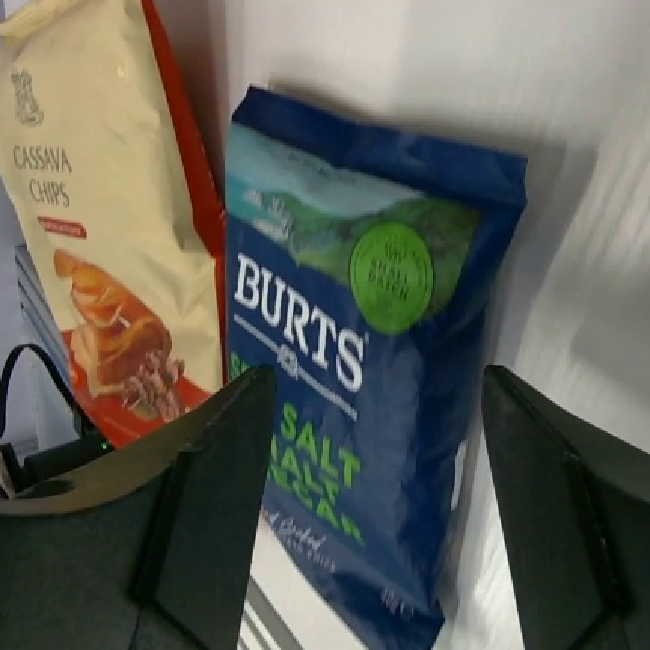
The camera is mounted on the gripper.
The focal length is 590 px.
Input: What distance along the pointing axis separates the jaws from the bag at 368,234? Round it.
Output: 4 centimeters.
